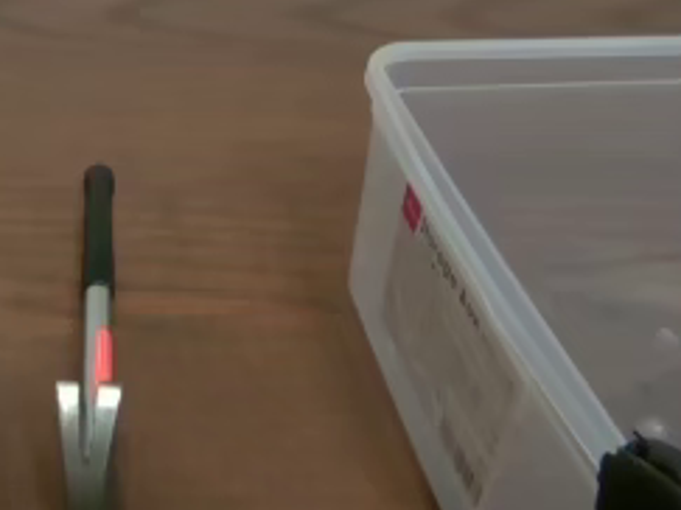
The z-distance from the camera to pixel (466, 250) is 10 inches.
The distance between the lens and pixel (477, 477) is 11 inches.
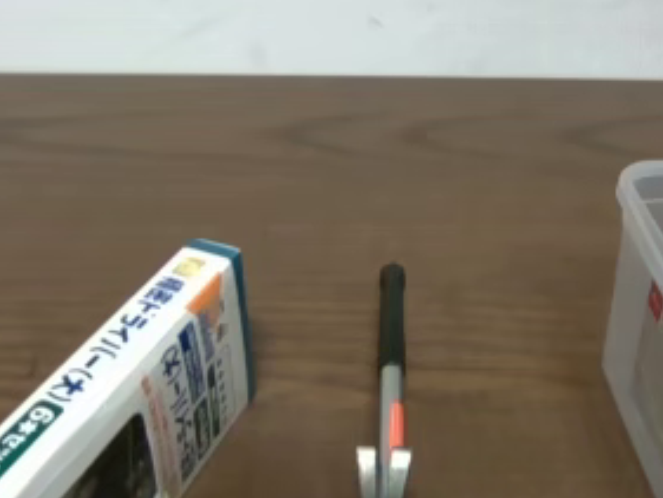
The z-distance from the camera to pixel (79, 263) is 17 inches.
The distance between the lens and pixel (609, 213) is 18 inches.
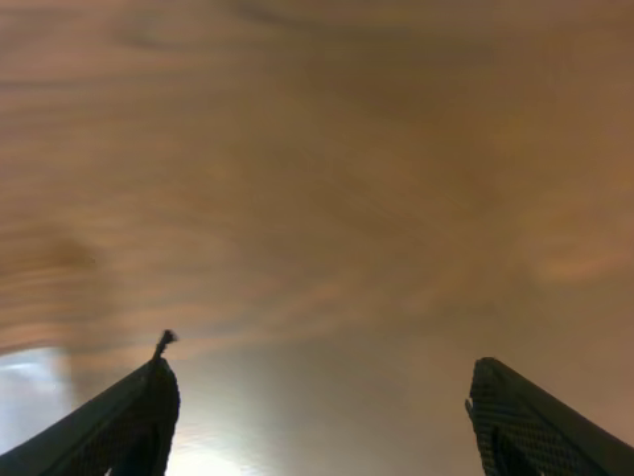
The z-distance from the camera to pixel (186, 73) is 13 inches.
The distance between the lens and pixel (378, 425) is 13 inches.
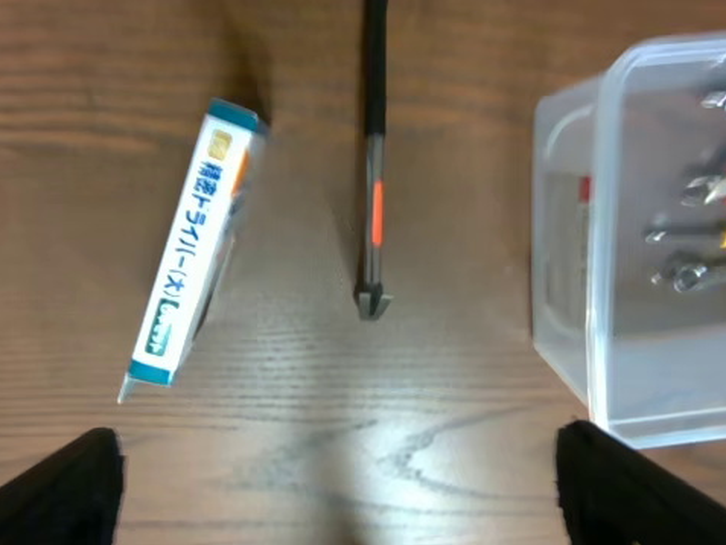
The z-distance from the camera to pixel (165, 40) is 11 inches.
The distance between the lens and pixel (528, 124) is 12 inches.
